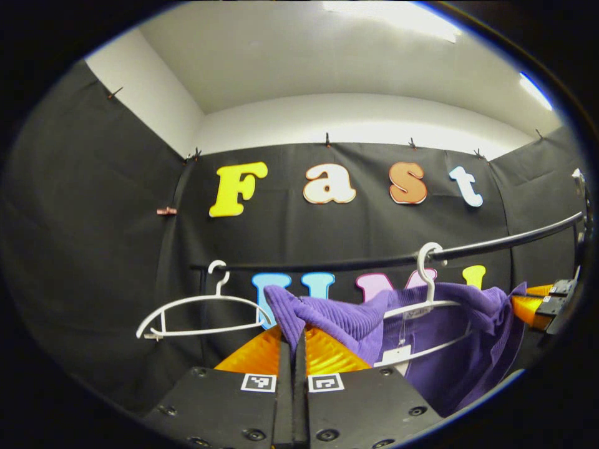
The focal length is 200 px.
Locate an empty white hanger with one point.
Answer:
[199, 312]

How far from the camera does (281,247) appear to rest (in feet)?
2.650

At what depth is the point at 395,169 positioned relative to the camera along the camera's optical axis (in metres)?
0.869

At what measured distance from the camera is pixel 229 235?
0.865m

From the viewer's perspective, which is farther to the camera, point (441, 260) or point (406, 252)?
point (406, 252)

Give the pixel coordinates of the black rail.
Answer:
(493, 244)

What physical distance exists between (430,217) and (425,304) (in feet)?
2.307

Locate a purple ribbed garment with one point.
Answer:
(455, 355)

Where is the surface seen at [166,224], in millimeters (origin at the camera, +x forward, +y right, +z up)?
(890, -705, 1)

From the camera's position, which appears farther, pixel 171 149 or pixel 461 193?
pixel 171 149

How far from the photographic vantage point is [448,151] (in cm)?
84.8

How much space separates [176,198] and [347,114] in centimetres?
147.6

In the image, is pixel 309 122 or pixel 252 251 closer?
pixel 252 251

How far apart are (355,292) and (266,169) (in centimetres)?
78.3

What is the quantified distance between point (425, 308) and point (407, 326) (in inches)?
1.37

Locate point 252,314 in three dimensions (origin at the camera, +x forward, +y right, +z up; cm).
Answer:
(65.1, -17.1, -37.7)

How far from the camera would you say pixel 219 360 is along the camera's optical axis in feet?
1.840

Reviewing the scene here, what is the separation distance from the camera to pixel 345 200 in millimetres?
852

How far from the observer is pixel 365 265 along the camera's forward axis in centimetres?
26.8

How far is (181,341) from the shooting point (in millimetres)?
581
